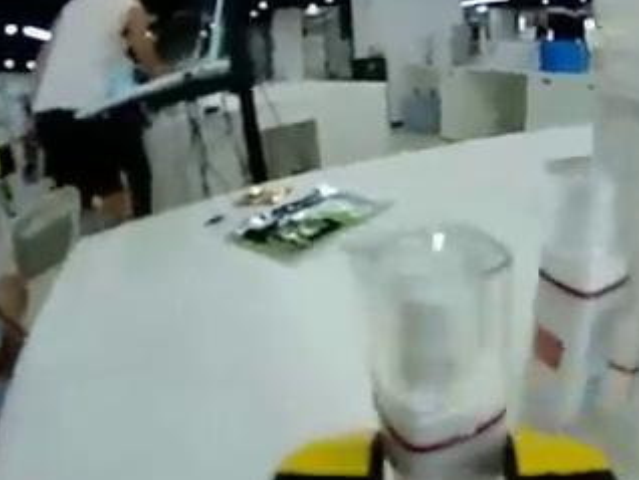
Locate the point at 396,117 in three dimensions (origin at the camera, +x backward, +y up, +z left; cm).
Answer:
(-451.4, 137.1, -81.7)

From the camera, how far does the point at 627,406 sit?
0.477 ft

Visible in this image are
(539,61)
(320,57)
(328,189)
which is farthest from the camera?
(320,57)

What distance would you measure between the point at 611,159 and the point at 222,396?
9.10 inches

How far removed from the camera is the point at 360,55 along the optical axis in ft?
15.505

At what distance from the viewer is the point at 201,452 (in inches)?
7.66

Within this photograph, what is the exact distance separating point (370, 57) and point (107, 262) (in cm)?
464.1

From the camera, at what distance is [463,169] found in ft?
1.813

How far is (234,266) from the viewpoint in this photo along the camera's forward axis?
15.16 inches

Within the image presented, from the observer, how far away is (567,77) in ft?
7.556

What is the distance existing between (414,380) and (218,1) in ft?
2.216

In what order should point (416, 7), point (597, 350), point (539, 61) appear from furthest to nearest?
point (416, 7) > point (539, 61) > point (597, 350)

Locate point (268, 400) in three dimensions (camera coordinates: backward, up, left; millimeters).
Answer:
(-223, -88, 32)

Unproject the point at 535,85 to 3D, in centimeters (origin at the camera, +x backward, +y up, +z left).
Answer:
(-254.7, 112.5, -146.0)

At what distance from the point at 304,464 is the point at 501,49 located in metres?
3.671

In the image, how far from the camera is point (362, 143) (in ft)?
6.958

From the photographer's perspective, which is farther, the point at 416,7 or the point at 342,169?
the point at 416,7

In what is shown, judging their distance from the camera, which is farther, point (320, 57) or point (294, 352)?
point (320, 57)

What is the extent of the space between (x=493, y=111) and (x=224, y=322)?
12.453 ft

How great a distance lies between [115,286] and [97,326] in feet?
0.234

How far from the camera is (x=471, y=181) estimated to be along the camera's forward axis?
0.501 m

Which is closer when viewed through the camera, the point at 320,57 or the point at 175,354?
the point at 175,354

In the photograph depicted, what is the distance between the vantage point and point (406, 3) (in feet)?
13.538
